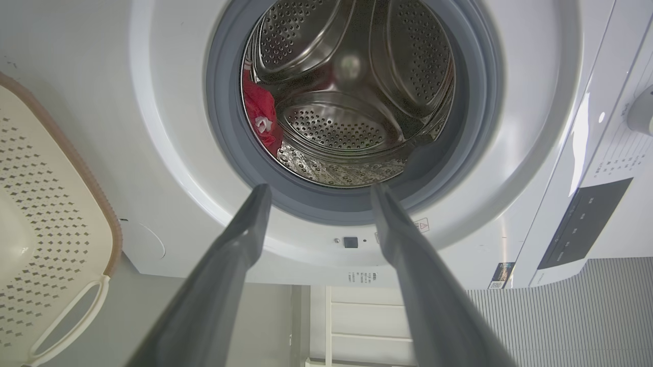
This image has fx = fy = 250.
Find the depth of the point at column 473, row 92. (Unit: inches) Number only.
Answer:
10.8
Give me the depth of the point at column 219, row 196. (Unit: inches) Number only.
Answer:
15.8
Depth order question: does the point at column 602, row 178 come after the point at column 179, row 256 going away from the camera?
Answer:
no
